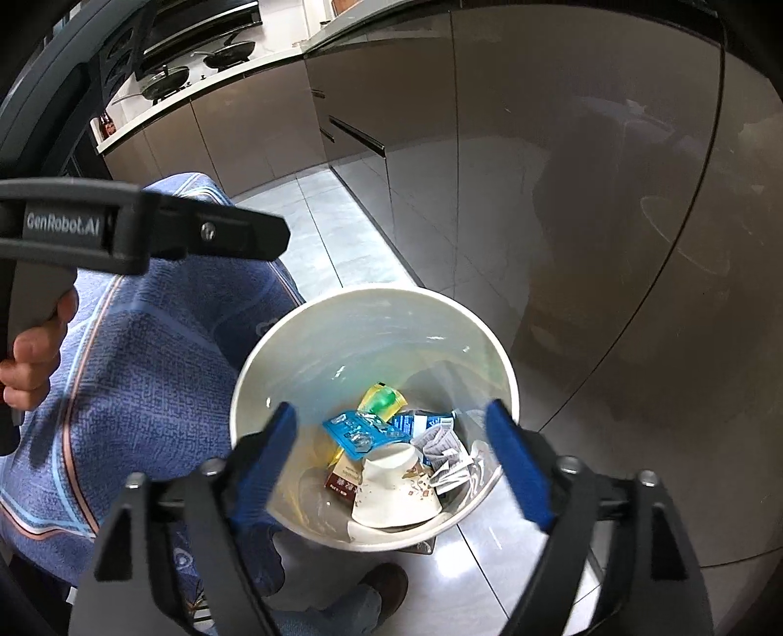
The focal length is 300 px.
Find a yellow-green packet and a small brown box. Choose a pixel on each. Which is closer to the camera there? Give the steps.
Yellow-green packet: pixel (384, 399), depth: about 34.4 cm
Small brown box: pixel (340, 477), depth: about 29.5 cm
Depths: 29.5 < 34.4
Answer: small brown box
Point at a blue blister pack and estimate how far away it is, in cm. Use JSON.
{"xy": [355, 431], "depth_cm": 29.2}
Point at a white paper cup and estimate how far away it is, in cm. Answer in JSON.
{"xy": [397, 485], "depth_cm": 24.8}
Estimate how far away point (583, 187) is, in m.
0.220
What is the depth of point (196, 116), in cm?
101.6
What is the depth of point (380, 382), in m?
0.354
